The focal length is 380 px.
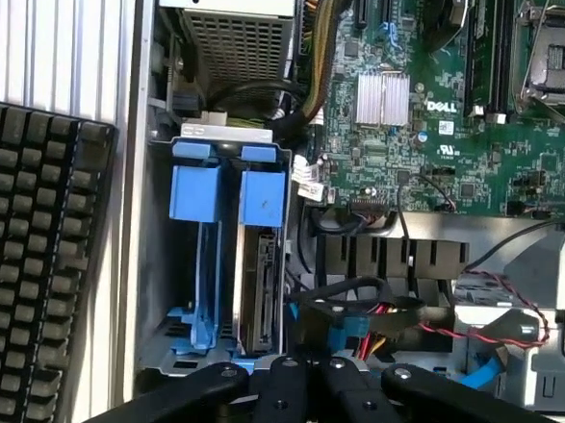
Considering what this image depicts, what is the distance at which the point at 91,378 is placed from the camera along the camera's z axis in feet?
1.101

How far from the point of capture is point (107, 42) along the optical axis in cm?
34.1

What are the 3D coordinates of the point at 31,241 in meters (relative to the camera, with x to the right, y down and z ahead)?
(-0.202, 0.024, 0.298)

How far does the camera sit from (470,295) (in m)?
0.266

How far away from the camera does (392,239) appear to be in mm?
255

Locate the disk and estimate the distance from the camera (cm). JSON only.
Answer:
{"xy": [259, 290], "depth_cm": 19.4}

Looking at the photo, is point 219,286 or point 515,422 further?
point 219,286

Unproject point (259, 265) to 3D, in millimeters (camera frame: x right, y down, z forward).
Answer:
(-12, 28, 193)

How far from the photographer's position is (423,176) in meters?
0.321

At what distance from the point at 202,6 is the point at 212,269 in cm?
13.9

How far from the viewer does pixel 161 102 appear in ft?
0.632

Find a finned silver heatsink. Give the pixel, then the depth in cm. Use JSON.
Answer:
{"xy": [384, 99], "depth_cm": 32.2}

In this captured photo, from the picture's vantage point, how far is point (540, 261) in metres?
0.273

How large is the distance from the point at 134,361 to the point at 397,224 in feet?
0.806

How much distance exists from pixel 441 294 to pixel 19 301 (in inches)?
12.85

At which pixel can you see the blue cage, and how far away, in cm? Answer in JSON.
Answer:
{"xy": [195, 189], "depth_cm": 18.5}

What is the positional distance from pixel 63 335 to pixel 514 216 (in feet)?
1.309

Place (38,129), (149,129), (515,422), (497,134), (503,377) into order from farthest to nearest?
(497,134), (38,129), (503,377), (149,129), (515,422)

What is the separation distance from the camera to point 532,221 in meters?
0.347

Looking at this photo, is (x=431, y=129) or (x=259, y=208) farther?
(x=431, y=129)
